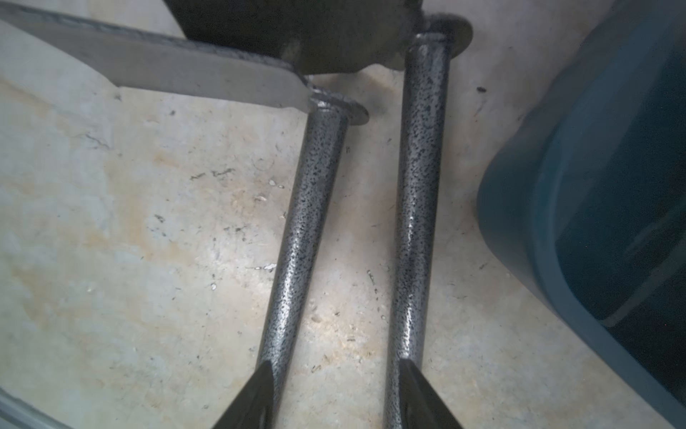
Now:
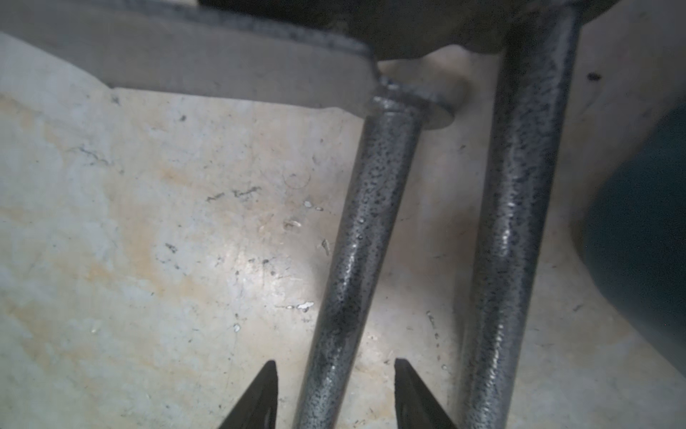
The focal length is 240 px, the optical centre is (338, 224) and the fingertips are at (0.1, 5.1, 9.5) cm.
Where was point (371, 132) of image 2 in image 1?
[310, 123]
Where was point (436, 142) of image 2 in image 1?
[369, 136]
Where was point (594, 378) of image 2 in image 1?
[499, 324]
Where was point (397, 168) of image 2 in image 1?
[328, 149]
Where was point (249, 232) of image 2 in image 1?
[225, 205]
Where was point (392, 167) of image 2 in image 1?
[324, 148]
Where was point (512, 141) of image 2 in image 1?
[409, 132]
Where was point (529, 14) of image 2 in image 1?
[414, 45]
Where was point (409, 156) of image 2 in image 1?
[338, 141]
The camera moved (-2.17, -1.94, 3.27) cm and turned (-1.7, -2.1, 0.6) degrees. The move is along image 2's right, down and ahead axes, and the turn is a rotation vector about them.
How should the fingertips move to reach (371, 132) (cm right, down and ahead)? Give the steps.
Same point in image 1: (310, 123)
Lens distortion: small
Without the rotation = (310, 123) rotated by (1.7, 2.1, -0.6) degrees = (317, 115)
Parallax in x = 317 - 371 = -54 px
Pixels from centre = 317 - 338 = -21 px
Depth = (focal length * move right - pixels from centre * move ahead) / parallax = (240 * (-2.17) - (-21) * 3.27) / (-54) = (-520.8 - (-68.67)) / (-54) = -452.13 / (-54) = 8.4 cm
Right of the camera: about 1.1 cm
Down from the camera: about -3.0 cm
From the fingertips = (right, down, depth) - fingertips = (1.1, -3.0, 8.4) - (0.1, 5.1, 9.5) = (1.0, -8.1, -1.1) cm
Between the fingers? no
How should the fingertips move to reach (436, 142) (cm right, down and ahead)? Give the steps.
Same point in image 1: (369, 136)
Lens distortion: small
Without the rotation = (369, 136) rotated by (1.7, 2.1, -0.6) degrees = (377, 127)
Parallax in x = 377 - 436 = -59 px
Pixels from centre = 377 - 338 = 39 px
Depth = (focal length * move right - pixels from centre * move ahead) / parallax = (240 * (-2.17) - 39 * 3.27) / (-59) = (-520.8 - 127.53) / (-59) = -648.33 / (-59) = 11.0 cm
Right of the camera: about 4.5 cm
Down from the camera: about -3.5 cm
From the fingertips = (right, down, depth) - fingertips = (4.5, -3.5, 11.0) - (0.1, 5.1, 9.5) = (4.4, -8.6, 1.5) cm
Between the fingers? no
